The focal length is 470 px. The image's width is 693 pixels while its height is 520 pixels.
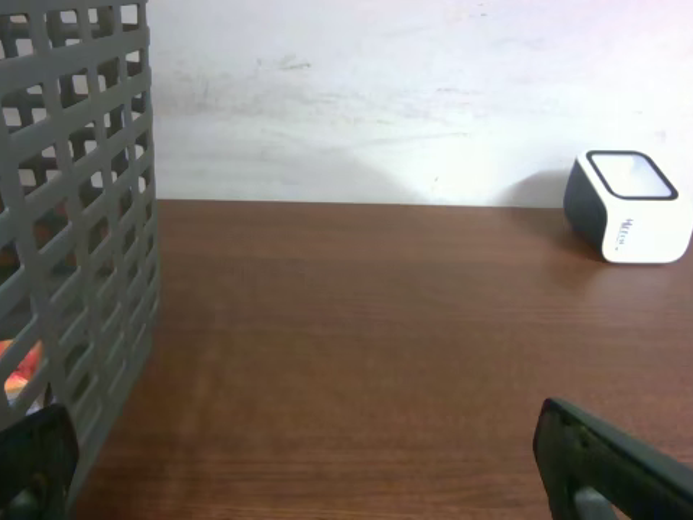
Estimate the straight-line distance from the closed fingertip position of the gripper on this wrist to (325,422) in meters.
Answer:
0.227

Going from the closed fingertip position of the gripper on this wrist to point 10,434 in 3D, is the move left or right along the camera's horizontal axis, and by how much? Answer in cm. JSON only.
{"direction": "left", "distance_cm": 4.7}

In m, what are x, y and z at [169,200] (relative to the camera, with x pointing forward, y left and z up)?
(0.615, 0.239, 0.081)

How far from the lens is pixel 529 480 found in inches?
11.13

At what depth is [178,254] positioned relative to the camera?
48.9cm

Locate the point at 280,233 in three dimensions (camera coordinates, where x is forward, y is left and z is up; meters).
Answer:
(0.543, 0.077, 0.031)

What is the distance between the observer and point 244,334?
0.383 m

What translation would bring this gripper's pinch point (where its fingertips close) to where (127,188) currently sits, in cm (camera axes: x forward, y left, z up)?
(15.6, 11.3, 7.4)

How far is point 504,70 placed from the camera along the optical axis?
1.849 ft

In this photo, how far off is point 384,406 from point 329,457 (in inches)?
2.21

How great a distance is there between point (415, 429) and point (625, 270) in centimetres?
33.0

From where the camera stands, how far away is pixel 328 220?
1.904 ft

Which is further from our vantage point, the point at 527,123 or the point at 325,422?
the point at 527,123

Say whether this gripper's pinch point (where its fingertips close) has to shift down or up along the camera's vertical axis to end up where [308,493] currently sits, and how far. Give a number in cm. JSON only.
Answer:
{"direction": "down", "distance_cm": 9.9}

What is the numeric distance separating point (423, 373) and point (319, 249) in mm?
207

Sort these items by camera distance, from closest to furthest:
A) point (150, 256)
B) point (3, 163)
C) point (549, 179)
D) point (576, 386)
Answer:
point (3, 163)
point (150, 256)
point (576, 386)
point (549, 179)

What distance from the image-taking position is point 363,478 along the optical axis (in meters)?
0.276

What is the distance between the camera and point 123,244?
10.62 inches

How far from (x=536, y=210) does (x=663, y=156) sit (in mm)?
165

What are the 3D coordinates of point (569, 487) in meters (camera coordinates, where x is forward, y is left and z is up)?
(0.088, -0.040, -0.041)

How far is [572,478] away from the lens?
86 mm

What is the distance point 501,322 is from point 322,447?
7.96 inches

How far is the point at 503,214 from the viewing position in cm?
61.6

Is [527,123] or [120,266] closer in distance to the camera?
[120,266]

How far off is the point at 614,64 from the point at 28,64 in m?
0.609

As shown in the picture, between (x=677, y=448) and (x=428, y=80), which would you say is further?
(x=428, y=80)

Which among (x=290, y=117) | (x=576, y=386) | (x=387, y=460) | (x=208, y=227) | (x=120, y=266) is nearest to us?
(x=120, y=266)
